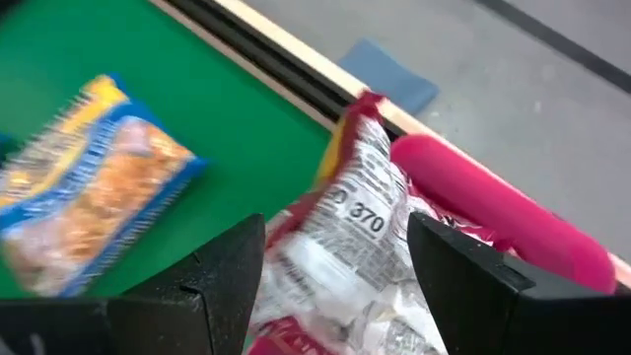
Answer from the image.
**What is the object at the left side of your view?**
A blue and yellow food packet

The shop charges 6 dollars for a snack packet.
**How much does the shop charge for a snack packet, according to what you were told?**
The shop charges 6 dollars for a snack packet.

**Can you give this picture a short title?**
Gripper over a crinkled packet

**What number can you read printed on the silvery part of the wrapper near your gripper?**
The number 370 can be read on it.

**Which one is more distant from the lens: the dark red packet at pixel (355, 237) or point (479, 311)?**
the dark red packet at pixel (355, 237)

